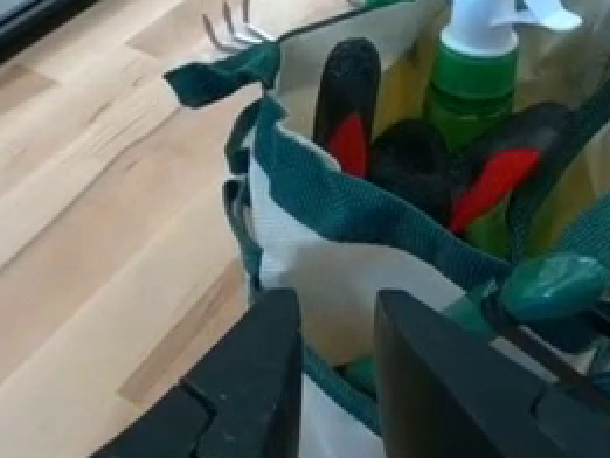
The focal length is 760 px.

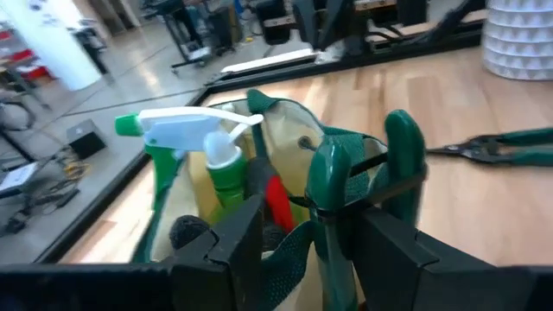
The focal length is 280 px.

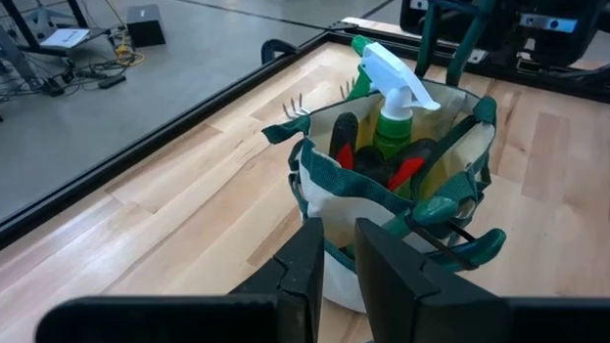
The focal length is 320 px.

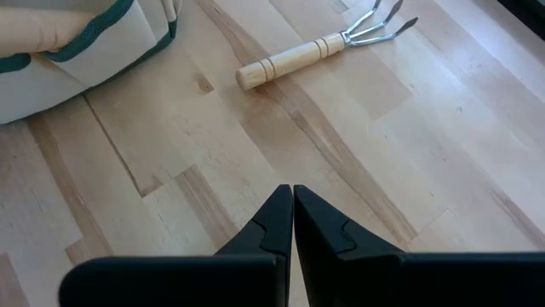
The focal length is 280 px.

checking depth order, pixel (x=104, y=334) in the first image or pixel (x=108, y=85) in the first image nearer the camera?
Pixel (x=104, y=334) in the first image.
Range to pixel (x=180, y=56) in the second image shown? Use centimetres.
Approx. 485.4 centimeters.
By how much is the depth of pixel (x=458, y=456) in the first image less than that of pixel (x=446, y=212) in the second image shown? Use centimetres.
19.0 centimeters.
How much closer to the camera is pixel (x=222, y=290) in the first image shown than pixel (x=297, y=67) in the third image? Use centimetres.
27.7 centimeters.
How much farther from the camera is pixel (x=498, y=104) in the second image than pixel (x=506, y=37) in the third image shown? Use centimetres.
7.6 centimeters.
